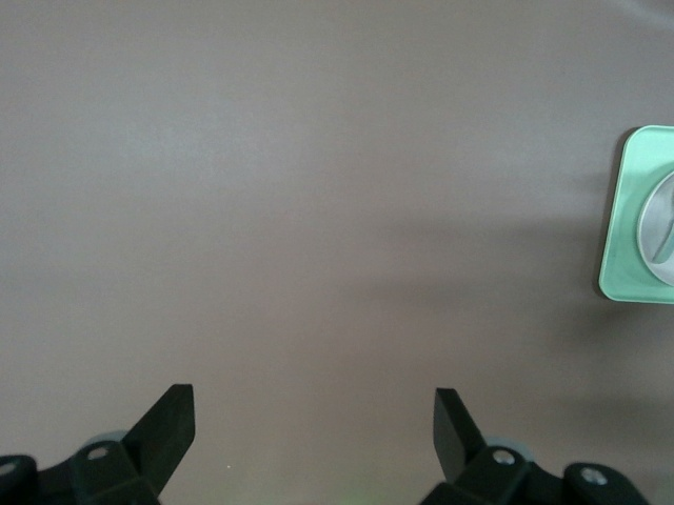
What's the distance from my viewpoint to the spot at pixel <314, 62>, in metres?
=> 0.572 m.
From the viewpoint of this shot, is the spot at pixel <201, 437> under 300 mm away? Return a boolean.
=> false
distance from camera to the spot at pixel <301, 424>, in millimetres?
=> Roughly 667 mm.
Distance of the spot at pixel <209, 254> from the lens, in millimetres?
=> The camera is 614 mm from the spot at pixel <209, 254>.
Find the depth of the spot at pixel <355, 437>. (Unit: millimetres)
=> Around 674 mm.
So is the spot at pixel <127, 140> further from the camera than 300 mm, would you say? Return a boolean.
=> true
